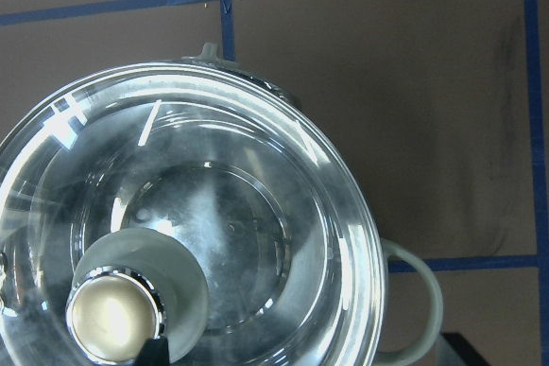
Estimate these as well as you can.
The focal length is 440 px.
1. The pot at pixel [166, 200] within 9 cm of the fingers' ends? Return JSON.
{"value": false}
